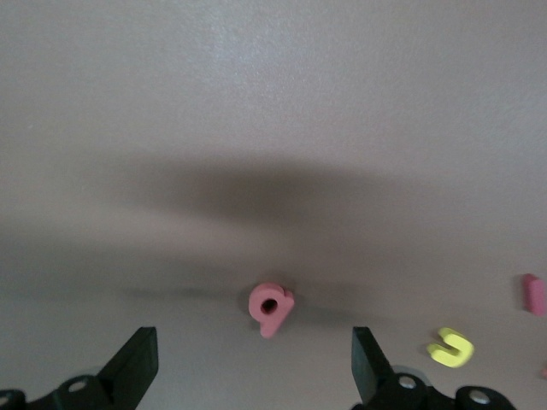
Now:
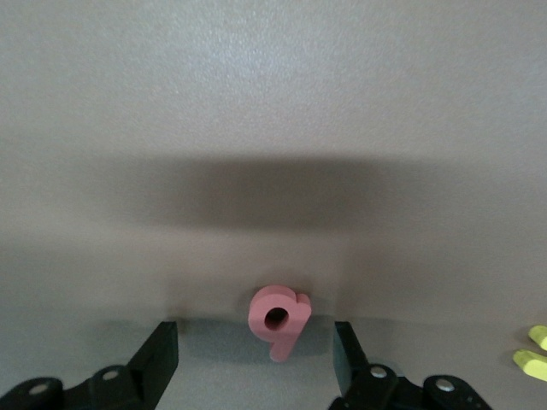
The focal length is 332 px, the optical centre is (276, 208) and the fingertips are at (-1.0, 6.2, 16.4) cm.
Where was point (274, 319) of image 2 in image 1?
[266, 306]
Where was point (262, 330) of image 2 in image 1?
[257, 314]
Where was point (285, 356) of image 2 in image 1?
[272, 333]
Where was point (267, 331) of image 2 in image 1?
[261, 315]
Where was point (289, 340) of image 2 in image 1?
[276, 322]
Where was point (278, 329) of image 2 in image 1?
[268, 313]
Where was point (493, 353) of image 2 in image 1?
[414, 344]
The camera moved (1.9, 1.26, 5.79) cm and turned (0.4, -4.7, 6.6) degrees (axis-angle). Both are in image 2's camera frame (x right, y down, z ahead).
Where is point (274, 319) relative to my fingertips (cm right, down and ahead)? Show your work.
Match in image 1: (266, 306)
Lens distortion: small
Without the rotation = (266, 306) rotated by (-0.4, 4.7, -6.6) degrees = (305, 308)
Parallax in x = 305 - 274 = 31 px
Pixels from centre = 305 - 276 = 29 px
Depth = (focal length · move right - pixels from centre · move ahead) / parallax = (332 · 1.9 - 29 · 5.79) / 31 = (630.8 - 167.91) / 31 = 462.89 / 31 = 14.9 cm
Right of the camera = (x - centre x) · depth / focal length = (274 - 276) · 14.9 / 332 = -0.1 cm
Down from the camera = (y - centre y) · depth / focal length = (319 - 208) · 14.9 / 332 = 5.0 cm
Offset = (right, down, depth) - fingertips = (-0.1, 5.0, 14.9) - (-1.0, 6.2, 16.4) = (0.9, -1.2, -1.5) cm
Is that point where the fingertips would close? maybe
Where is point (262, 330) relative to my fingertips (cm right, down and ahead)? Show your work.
Match in image 1: (257, 314)
Lens distortion: small
Without the rotation = (257, 314) rotated by (-0.4, 4.7, -6.6) degrees = (297, 316)
Parallax in x = 297 - 262 = 35 px
Pixels from centre = 297 - 276 = 21 px
Depth = (focal length · move right - pixels from centre · move ahead) / parallax = (332 · 1.9 - 21 · 5.79) / 35 = (630.8 - 121.59) / 35 = 509.21 / 35 = 14.5 cm
Right of the camera = (x - centre x) · depth / focal length = (262 - 276) · 14.5 / 332 = -0.6 cm
Down from the camera = (y - centre y) · depth / focal length = (330 - 208) · 14.5 / 332 = 5.3 cm
Offset = (right, down, depth) - fingertips = (-0.6, 5.3, 14.5) - (-1.0, 6.2, 16.4) = (0.4, -0.9, -1.9) cm
Is that point where the fingertips would close? maybe
